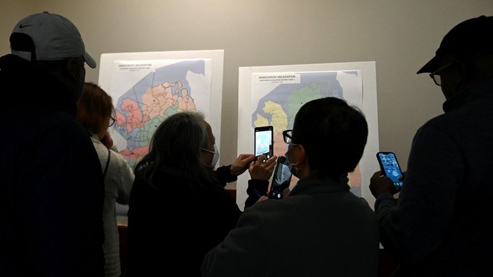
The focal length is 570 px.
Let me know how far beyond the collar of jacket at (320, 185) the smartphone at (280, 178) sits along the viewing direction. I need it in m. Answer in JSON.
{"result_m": 0.49}
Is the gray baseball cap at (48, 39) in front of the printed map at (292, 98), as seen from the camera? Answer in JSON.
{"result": true}
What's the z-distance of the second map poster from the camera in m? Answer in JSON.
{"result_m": 2.84}
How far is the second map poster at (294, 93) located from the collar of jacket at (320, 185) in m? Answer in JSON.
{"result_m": 1.30}
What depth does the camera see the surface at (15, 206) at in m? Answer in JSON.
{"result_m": 1.55}
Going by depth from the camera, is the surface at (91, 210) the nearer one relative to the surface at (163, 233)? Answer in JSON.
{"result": true}
